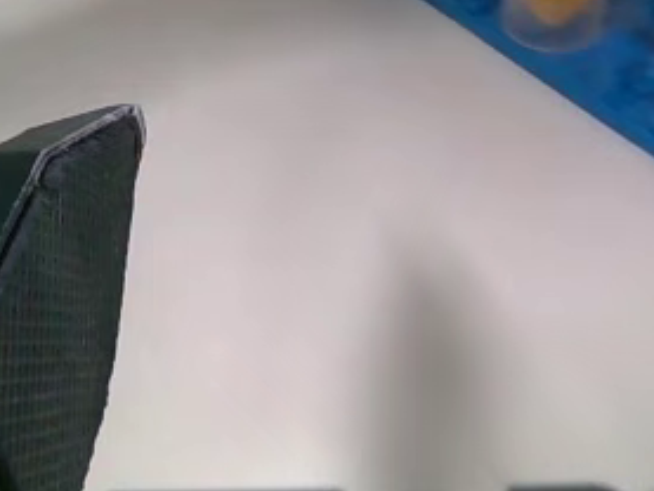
Prompt: Can you tell how far the point at (430, 29) is from the camera? Measure in mm.
Response: about 252 millimetres

Prompt: what is distance between the point at (244, 249) and the point at (239, 322)
Measure in mm.
Response: about 19 millimetres

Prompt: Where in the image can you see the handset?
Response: no handset in view

